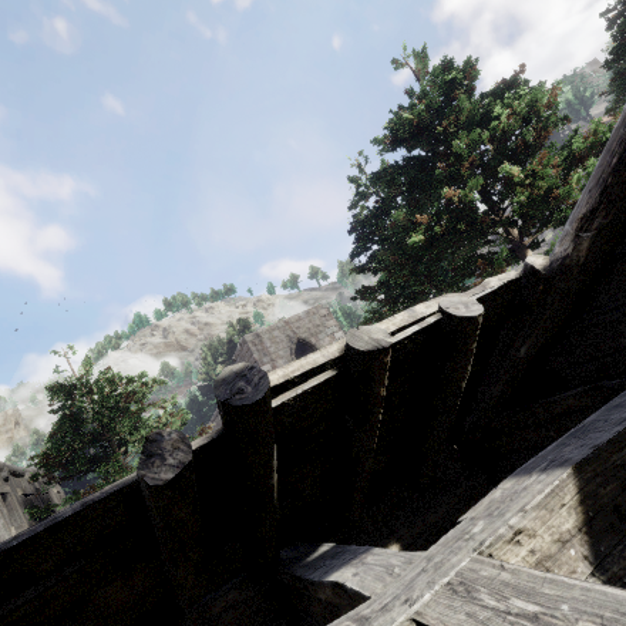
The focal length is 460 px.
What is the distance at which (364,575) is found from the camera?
2.29m

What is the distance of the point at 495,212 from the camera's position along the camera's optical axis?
10.7m

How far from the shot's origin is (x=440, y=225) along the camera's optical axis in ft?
29.0

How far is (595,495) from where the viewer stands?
226cm

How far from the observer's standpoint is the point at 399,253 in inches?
429

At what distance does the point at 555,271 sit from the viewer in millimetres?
3529

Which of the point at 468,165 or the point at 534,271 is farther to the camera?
the point at 468,165

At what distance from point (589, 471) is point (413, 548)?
2547mm

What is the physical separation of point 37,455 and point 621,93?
20476 mm

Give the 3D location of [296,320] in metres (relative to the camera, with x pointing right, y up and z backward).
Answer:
(-1.12, -0.59, -28.19)

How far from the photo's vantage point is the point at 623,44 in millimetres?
16176

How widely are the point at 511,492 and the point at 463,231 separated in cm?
784

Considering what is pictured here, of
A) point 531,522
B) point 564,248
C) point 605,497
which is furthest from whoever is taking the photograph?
point 564,248

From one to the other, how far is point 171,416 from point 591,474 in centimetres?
1318

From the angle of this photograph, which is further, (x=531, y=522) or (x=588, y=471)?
(x=588, y=471)

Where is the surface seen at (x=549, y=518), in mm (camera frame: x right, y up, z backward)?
(1091, -961, -2117)

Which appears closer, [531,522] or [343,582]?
[531,522]

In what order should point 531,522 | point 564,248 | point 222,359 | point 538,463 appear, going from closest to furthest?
point 531,522, point 538,463, point 564,248, point 222,359

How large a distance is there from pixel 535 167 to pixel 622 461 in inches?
264

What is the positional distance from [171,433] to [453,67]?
33.5 ft

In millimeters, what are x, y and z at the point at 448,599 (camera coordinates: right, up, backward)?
(511, -1094, -1694)

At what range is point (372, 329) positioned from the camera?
9.40 feet

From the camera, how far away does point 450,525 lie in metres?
4.55
